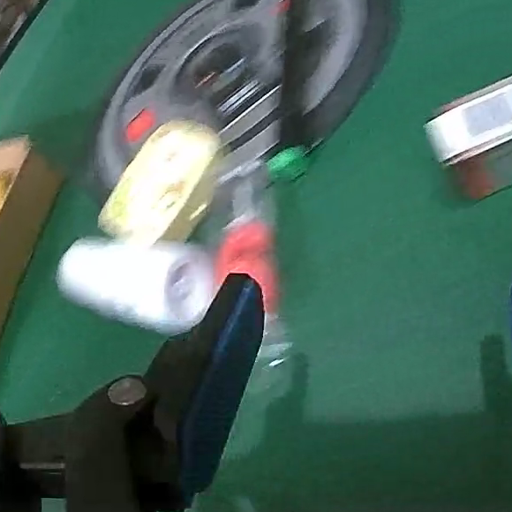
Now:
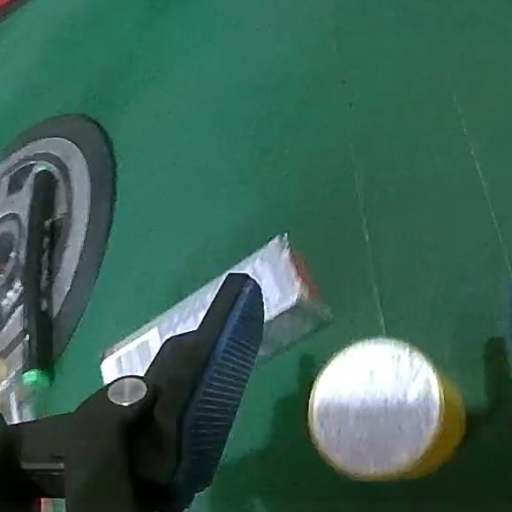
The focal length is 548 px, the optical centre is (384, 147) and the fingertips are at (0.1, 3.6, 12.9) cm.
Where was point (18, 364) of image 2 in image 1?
[258, 151]
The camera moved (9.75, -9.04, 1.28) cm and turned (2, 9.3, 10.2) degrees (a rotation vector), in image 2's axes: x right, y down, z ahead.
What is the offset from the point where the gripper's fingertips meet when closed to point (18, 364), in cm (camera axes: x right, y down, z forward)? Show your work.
Match in image 1: (258, 151)
Lens distortion: too large to triangulate
Estimated depth ≈ 23.1 cm
Right of the camera ≈ -19.8 cm
Down from the camera ≈ 11.8 cm
Offset = (right, down, depth) − fingertips = (-19.8, 11.8, 23.1) − (0.1, 3.6, 12.9) = (-19.9, 8.2, 10.2) cm
If I closed now, would that point be between the fingertips? no
